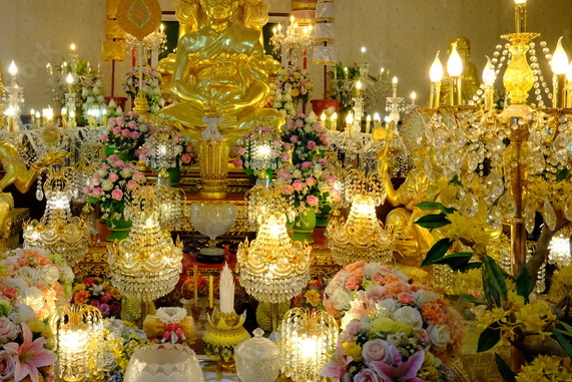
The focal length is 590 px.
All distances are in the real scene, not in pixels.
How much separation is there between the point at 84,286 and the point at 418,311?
1.75 metres

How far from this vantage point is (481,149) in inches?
81.6

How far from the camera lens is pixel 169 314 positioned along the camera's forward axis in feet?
8.47

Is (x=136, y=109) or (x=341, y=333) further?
(x=136, y=109)

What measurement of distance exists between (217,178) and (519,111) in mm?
2429

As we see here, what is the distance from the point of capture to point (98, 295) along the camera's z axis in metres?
3.04

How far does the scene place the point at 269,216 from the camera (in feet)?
9.37

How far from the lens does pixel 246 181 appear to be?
4.12 metres

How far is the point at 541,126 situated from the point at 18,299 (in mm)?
1748

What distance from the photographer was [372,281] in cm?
218

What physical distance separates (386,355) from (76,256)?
206 centimetres

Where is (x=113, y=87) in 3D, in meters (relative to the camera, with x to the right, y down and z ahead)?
(-2.00, -1.20, 6.61)

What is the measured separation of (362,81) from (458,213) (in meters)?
4.99

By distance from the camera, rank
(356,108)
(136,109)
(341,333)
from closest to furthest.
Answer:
(341,333)
(136,109)
(356,108)

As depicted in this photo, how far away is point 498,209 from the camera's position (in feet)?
6.44

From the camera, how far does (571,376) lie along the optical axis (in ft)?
5.15

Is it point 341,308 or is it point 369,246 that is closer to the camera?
point 341,308

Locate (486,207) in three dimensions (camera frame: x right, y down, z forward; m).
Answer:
(0.88, 0.06, 2.76)

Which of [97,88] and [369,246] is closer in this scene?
[369,246]

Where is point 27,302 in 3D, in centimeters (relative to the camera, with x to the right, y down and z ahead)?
(-87, 37, 193)

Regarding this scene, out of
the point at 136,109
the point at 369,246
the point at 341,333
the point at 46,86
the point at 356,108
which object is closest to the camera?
the point at 341,333

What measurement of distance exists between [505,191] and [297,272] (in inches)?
43.0

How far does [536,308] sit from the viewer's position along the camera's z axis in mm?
1662
